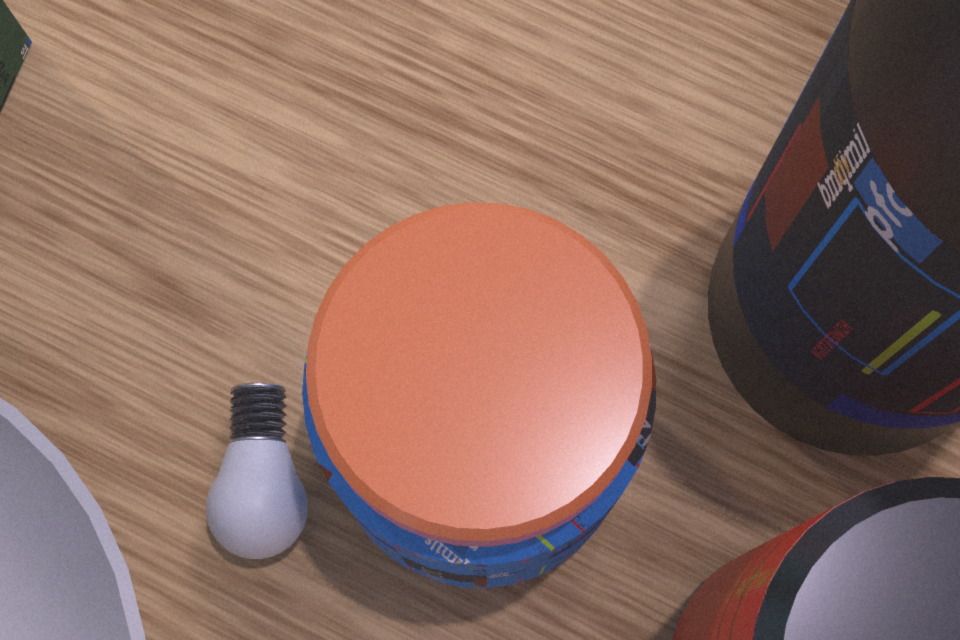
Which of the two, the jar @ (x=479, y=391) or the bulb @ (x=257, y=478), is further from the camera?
bulb

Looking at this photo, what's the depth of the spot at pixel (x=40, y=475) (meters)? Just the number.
0.335

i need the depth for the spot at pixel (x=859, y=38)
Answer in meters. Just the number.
0.225

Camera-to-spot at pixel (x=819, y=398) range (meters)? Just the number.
0.327

